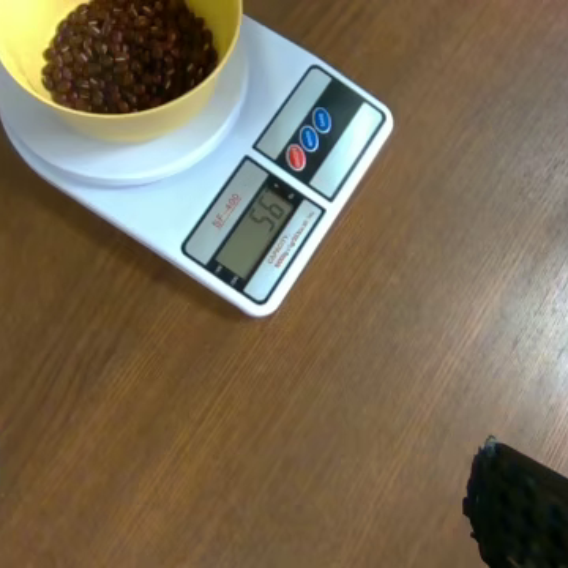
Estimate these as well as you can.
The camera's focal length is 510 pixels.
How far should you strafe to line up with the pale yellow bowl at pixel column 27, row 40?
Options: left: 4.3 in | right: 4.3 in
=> left: 4.3 in
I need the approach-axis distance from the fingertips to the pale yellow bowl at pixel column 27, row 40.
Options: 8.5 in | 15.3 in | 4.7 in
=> 8.5 in
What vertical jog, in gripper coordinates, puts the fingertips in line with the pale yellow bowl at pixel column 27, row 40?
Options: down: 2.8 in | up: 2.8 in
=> up: 2.8 in
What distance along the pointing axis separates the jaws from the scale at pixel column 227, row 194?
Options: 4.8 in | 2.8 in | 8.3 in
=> 8.3 in
